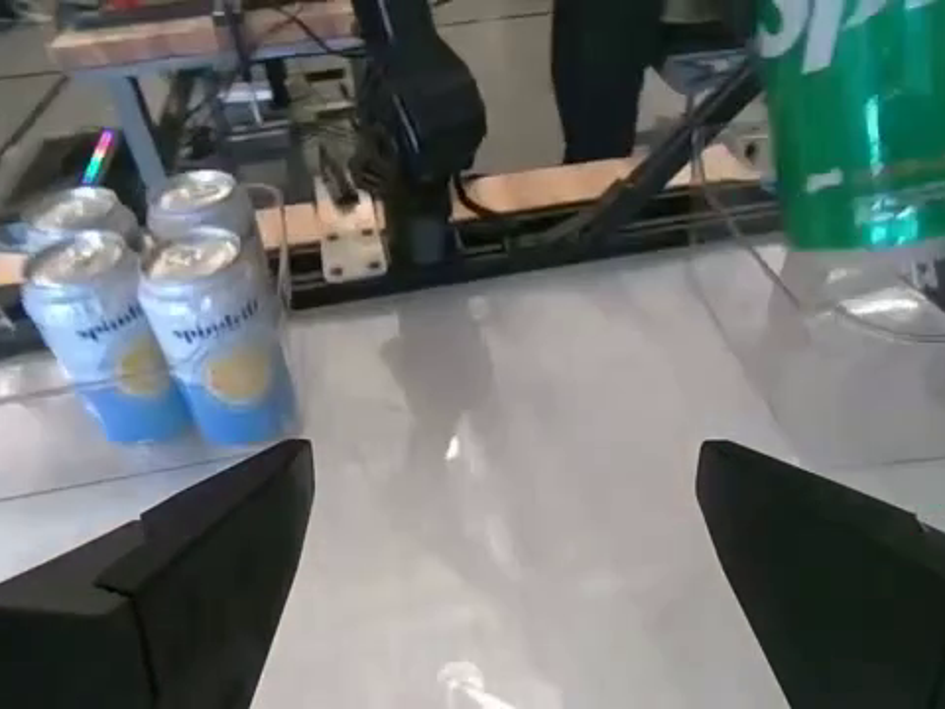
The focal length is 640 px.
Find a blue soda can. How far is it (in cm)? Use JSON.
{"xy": [83, 308], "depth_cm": 33.6}
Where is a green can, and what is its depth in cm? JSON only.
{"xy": [882, 69], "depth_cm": 17.9}
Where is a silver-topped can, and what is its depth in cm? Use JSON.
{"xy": [73, 209], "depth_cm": 39.1}
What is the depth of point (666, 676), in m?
0.285
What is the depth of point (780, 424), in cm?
39.0
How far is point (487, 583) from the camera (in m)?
0.325
